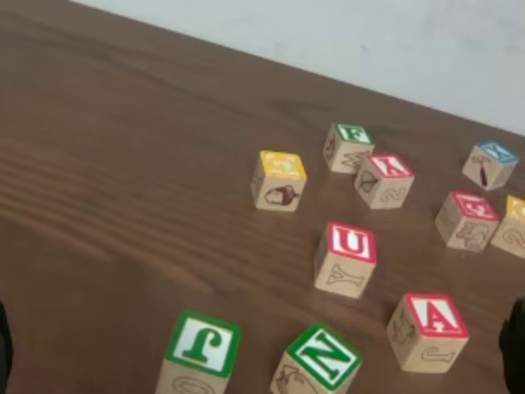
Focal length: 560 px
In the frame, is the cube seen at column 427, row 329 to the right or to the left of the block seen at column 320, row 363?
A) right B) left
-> A)
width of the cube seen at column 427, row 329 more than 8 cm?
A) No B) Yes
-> A)
